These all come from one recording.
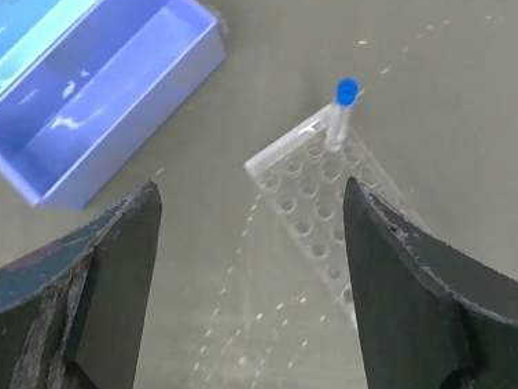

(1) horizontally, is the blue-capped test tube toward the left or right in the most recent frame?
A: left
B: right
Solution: B: right
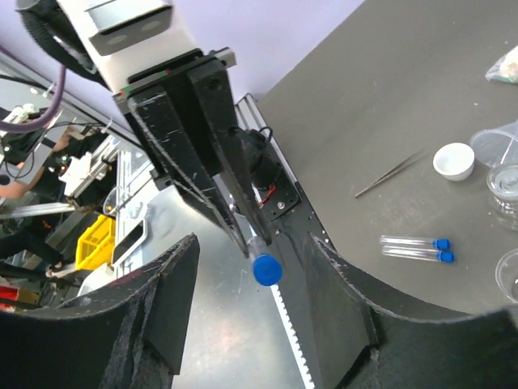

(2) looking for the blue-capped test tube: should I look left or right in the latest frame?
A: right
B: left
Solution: A: right
